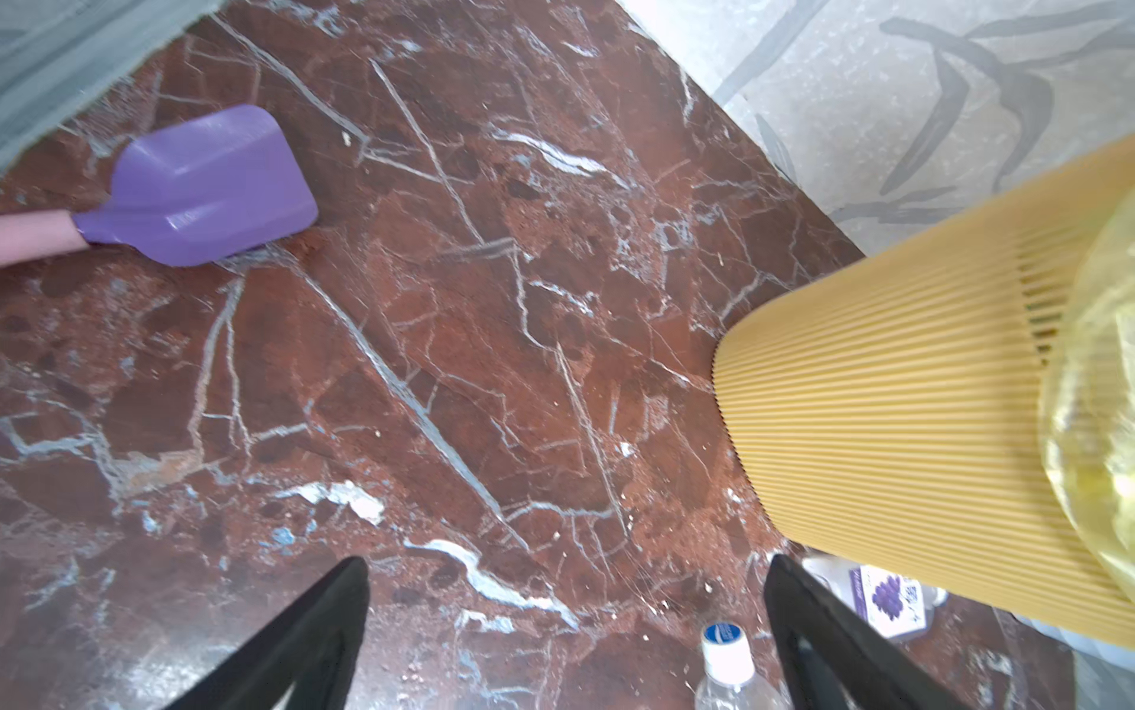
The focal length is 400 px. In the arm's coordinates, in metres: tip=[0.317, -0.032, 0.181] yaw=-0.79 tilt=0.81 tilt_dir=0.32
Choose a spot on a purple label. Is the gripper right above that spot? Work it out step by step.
Purple label: pixel (887, 599)
Spot straight below the gripper: (442, 507)
Error right in the image ~ 0.367 m
Error up in the image ~ -0.086 m
Image right, in the arm's axes = (cos(yaw), sin(yaw)) = (cos(-0.79), sin(-0.79)) = (0.704, -0.710)
Image up, in the arm's axes = (-sin(yaw), cos(yaw)) = (0.710, 0.704)
Move = error right * image right + error up * image up = 0.367 * (0.704, -0.710) + (-0.086) * (0.710, 0.704) = (0.197, -0.321) m
Target = tip + move = (0.317, -0.032) + (0.197, -0.321) = (0.514, -0.353) m
Distance to move = sqrt(0.197**2 + (-0.321)**2) = 0.377 m
Lined up (within 0.02 m)? 0.377 >= 0.02, so no
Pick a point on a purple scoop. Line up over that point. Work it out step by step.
Purple scoop: pixel (208, 184)
Spot straight below the gripper: (442, 507)
Error right in the image ~ -0.134 m
Error up in the image ~ 0.162 m
Image right, in the arm's axes = (cos(yaw), sin(yaw)) = (cos(-0.79), sin(-0.79)) = (0.704, -0.710)
Image up, in the arm's axes = (-sin(yaw), cos(yaw)) = (0.710, 0.704)
Move = error right * image right + error up * image up = -0.134 * (0.704, -0.710) + 0.162 * (0.710, 0.704) = (0.021, 0.209) m
Target = tip + move = (0.317, -0.032) + (0.021, 0.209) = (0.338, 0.177) m
Distance to move = sqrt(0.021**2 + 0.209**2) = 0.210 m
Already lined up (within 0.02 m)? 0.210 >= 0.02, so no
